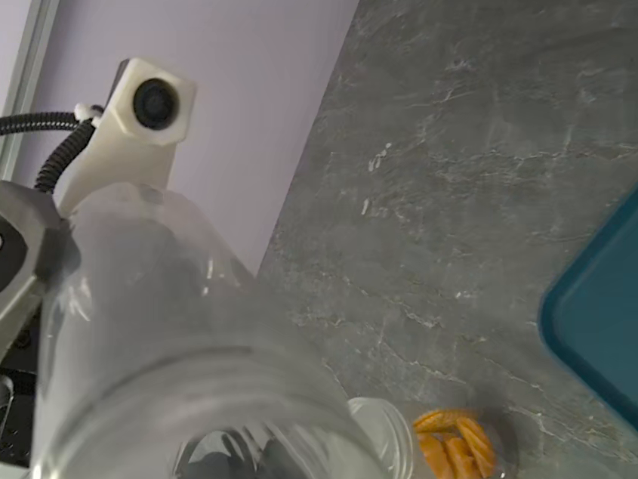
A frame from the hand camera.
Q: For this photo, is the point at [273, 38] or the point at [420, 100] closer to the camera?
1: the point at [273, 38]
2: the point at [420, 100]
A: 2
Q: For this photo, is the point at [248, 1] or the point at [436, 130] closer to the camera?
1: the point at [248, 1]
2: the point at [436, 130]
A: 2
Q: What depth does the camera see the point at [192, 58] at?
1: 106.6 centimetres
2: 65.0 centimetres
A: 2
